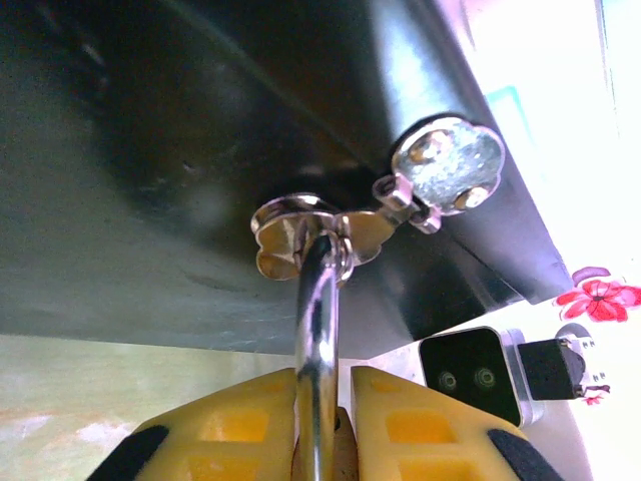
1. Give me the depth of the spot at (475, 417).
Approx. 2.6 inches.
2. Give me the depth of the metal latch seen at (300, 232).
Approx. 2.7 inches.
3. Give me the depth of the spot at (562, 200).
Approx. 13.3 inches.
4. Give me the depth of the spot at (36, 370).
Approx. 4.1 inches.
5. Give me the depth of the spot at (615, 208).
Approx. 12.5 inches.
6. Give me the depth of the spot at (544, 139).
Approx. 11.3 inches.
